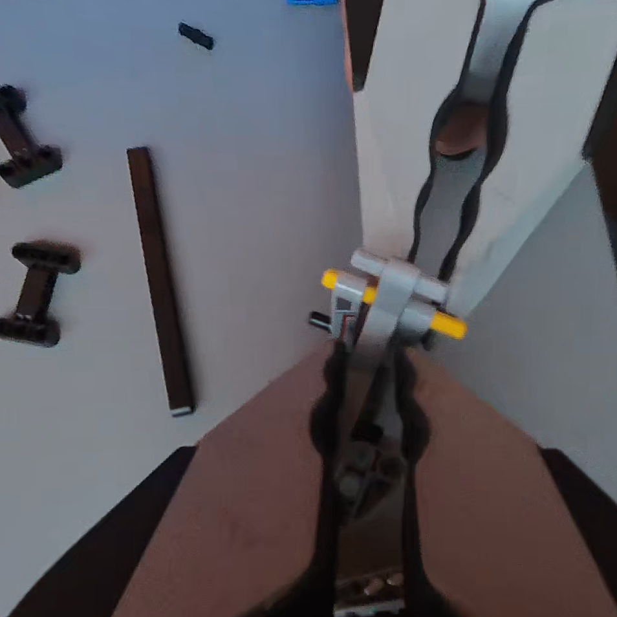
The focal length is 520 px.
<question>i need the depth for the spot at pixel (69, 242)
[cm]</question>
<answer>24.3 centimeters.</answer>
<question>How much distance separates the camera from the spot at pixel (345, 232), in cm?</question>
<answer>24.6 centimeters.</answer>
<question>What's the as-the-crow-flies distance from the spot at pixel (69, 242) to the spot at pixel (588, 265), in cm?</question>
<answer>23.3 centimeters.</answer>
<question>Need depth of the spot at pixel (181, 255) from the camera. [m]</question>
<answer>0.241 meters.</answer>
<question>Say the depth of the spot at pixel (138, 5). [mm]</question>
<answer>285 millimeters.</answer>
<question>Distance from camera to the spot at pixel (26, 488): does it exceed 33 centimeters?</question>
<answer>Nope.</answer>
